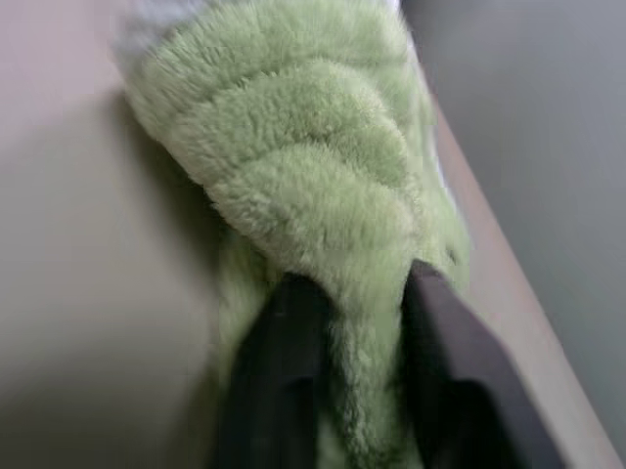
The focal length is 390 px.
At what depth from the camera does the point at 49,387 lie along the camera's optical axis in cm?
7.3

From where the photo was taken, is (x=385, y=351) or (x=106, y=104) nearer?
(x=385, y=351)

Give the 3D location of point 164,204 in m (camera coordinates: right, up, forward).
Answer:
(-0.040, 0.008, 0.103)

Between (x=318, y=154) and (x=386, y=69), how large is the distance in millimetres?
42

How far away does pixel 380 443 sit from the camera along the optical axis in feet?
0.23

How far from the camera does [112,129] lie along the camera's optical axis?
10.0cm

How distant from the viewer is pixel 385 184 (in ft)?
0.26

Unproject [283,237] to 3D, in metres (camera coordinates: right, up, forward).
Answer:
(-0.006, 0.000, 0.075)

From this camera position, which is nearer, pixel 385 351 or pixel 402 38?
pixel 385 351

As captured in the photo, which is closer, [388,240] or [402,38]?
[388,240]

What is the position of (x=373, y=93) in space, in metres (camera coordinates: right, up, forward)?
(0.015, 0.035, 0.094)

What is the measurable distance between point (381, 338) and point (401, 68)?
0.253 ft

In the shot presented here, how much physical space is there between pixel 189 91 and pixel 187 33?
0.45 inches

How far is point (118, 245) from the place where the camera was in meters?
0.09

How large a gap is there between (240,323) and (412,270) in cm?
4.0

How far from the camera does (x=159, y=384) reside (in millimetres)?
84

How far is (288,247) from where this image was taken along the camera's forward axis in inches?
2.96

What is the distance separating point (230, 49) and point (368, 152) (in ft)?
0.11

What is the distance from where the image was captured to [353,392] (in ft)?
0.23

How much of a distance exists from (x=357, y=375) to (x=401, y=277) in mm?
20

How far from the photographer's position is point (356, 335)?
71mm
